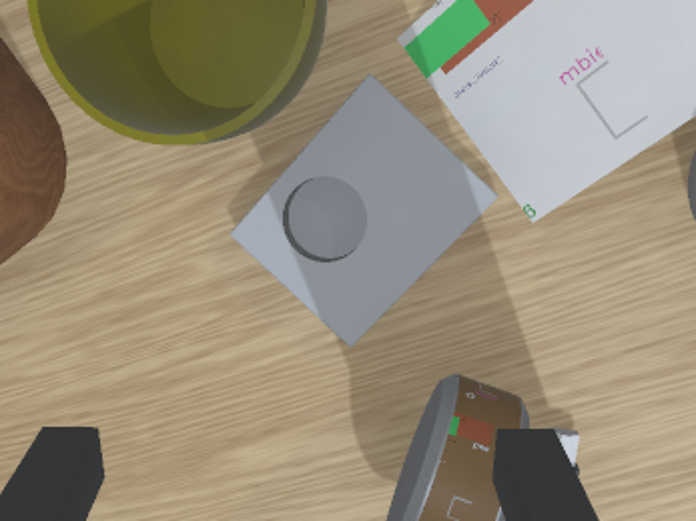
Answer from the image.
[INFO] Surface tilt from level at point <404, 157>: 0°
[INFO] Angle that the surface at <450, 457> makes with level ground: 33°
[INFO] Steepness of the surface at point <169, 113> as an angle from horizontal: 77°
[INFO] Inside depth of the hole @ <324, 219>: 0.5 inches
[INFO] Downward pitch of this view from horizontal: 80°
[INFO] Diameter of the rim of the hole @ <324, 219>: 1.4 inches
